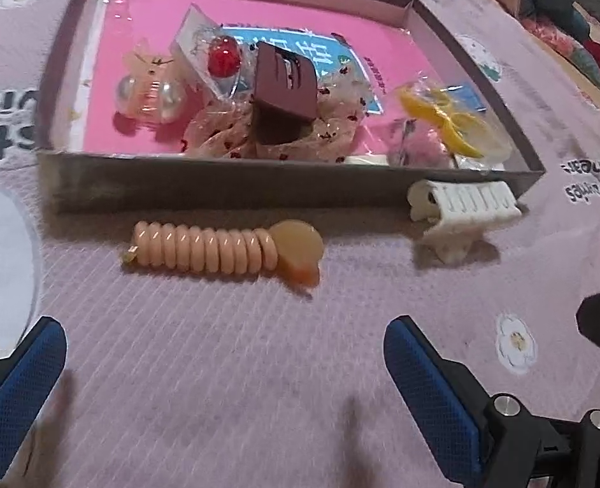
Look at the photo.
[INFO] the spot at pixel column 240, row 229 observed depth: 17cm.
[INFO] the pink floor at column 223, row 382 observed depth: 14cm.
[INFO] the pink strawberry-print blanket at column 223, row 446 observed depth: 12cm.
